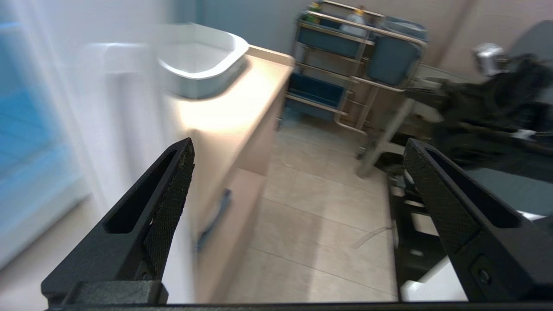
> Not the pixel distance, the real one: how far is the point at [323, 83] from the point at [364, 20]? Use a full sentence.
Between the point at [323, 83] and the point at [364, 20], the distance is 0.51 m.
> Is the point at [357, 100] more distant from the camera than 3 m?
no
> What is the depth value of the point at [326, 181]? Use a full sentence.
From the lens, the point at [326, 181] is about 1.85 m away.
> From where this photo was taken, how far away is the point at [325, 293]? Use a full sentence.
The distance between the camera and the point at [325, 293] comes out to 1.31 m.
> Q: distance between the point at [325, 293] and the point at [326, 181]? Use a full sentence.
The direct distance between the point at [325, 293] and the point at [326, 181] works out to 0.73 m.
